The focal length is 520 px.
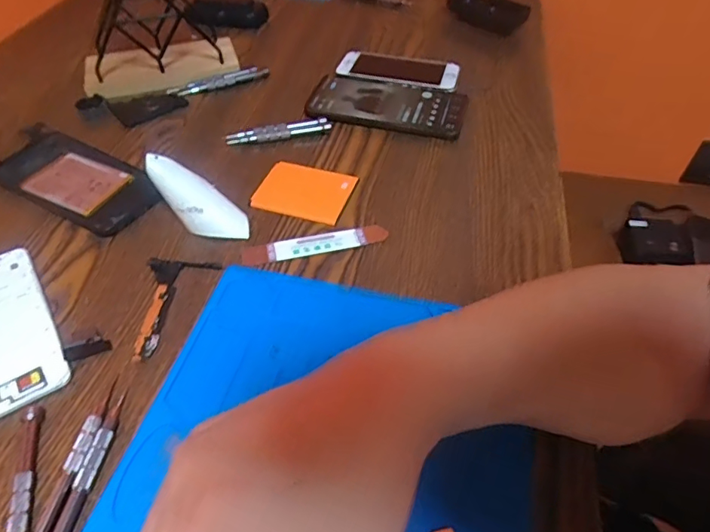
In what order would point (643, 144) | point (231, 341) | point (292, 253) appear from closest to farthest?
point (231, 341)
point (292, 253)
point (643, 144)

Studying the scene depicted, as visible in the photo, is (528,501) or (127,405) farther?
(127,405)

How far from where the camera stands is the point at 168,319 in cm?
36.6

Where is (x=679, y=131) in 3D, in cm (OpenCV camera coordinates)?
(52.7, -21.8, 83.6)

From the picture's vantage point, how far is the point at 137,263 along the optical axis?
409 mm

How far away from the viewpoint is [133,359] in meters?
0.35

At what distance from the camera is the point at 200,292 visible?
1.261 ft

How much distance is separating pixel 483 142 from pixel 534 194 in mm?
87

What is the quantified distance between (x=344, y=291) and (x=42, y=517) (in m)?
0.22

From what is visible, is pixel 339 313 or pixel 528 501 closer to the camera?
pixel 528 501

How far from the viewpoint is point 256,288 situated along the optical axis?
382 millimetres

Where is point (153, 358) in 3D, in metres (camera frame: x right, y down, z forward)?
(-0.135, 0.062, 0.346)

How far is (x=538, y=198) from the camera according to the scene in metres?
0.46

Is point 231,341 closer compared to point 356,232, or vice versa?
point 231,341

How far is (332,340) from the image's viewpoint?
0.35 metres

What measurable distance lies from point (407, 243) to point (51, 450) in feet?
0.93

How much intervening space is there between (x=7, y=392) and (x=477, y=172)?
0.40 m

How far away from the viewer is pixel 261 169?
485 millimetres

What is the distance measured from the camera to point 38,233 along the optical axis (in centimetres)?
43.0

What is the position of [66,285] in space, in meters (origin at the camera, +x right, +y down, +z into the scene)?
(-0.217, 0.015, 0.388)

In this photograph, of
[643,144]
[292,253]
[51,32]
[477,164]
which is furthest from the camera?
[643,144]

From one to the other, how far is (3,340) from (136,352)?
0.09m

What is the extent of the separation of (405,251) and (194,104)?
0.30 meters
